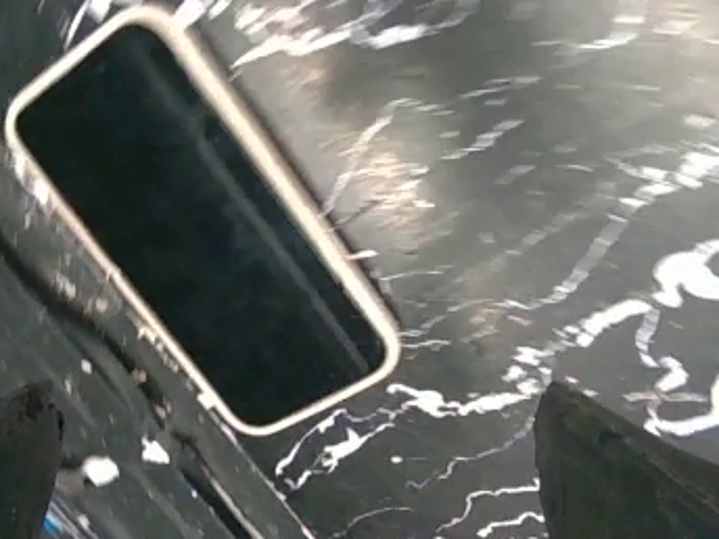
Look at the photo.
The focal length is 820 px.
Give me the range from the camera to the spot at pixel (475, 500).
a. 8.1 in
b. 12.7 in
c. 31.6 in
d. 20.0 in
b.
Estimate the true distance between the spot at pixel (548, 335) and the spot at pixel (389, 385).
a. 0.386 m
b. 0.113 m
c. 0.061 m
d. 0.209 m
c.
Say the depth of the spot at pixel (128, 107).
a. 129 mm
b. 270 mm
b.
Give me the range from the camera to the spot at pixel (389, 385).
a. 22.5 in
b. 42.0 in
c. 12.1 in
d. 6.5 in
c.
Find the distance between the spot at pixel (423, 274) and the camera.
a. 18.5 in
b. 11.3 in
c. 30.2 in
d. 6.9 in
b.
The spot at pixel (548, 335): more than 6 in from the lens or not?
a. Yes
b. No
a.
